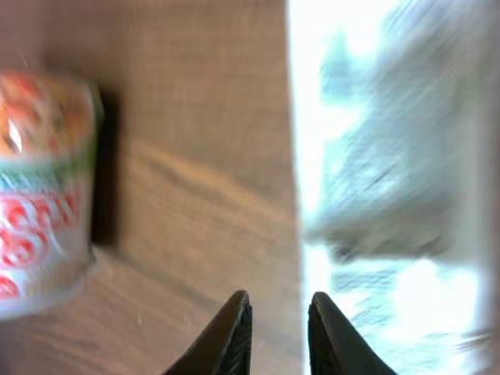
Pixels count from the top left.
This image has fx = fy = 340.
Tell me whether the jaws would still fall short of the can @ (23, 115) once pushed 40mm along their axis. yes
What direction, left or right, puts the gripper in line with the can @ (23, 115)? left
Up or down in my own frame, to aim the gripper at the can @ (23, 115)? up
